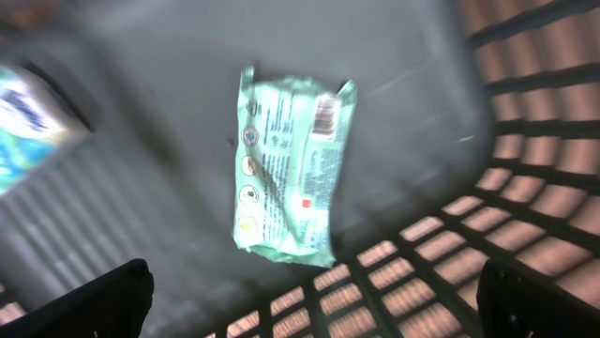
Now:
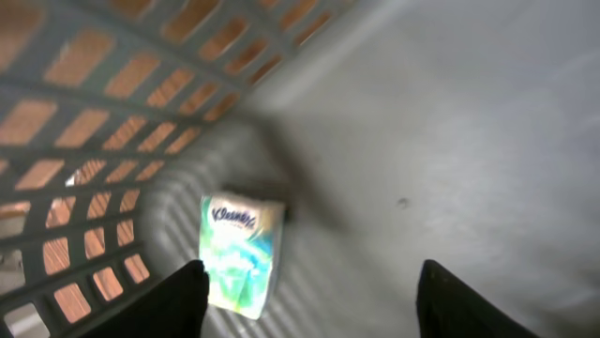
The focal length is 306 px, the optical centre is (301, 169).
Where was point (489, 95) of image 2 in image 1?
[308, 57]
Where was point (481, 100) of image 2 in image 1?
[302, 60]
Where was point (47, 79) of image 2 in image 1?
out of view
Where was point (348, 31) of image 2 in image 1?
out of view
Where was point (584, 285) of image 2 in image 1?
[356, 214]
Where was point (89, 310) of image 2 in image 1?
out of view
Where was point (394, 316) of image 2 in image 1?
[216, 243]
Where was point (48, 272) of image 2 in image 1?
out of view
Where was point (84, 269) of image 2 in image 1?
out of view
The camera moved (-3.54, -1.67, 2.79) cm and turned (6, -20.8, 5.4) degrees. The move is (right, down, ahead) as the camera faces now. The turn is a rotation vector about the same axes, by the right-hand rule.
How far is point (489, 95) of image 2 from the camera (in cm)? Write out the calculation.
In image 1: (308, 57)
Lens distortion: small
Corrected for the turn = (308, 57) rotated by (-6, 20.8, -5.4) degrees = (413, 80)
Parallax in x = 413 - 489 = -76 px
Pixels from centre = 413 - 301 = 112 px
Depth = (focal length × move right - pixels from centre × move ahead) / parallax = (306 × (-3.54) - 112 × 2.79) / (-76) = (-1083.24 - 312.48) / (-76) = -1395.72 / (-76) = 18.4 cm
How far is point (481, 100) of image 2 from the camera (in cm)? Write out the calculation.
In image 1: (302, 60)
Lens distortion: small
Corrected for the turn = (302, 60) rotated by (-6, 20.8, -5.4) degrees = (407, 85)
Parallax in x = 407 - 481 = -74 px
Pixels from centre = 407 - 301 = 106 px
Depth = (focal length × move right - pixels from centre × move ahead) / parallax = (306 × (-3.54) - 106 × 2.79) / (-74) = (-1083.24 - 295.74) / (-74) = -1378.98 / (-74) = 18.6 cm
